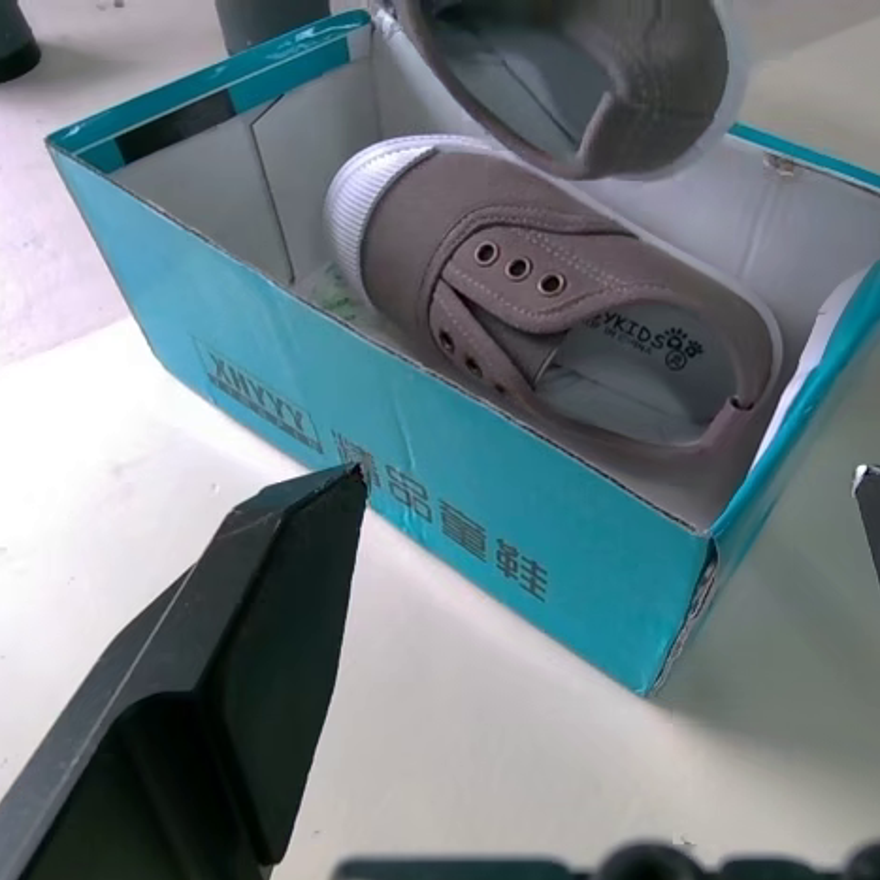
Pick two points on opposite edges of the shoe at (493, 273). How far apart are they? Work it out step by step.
Physical size: about 15.8 cm
Endpoints: (333, 180), (755, 426)
Size in the image = sqrt((755 - 333)^2 + (426 - 180)^2) = 488 px
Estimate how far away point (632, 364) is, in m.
0.25
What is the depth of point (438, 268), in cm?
23.0
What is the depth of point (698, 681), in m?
0.20
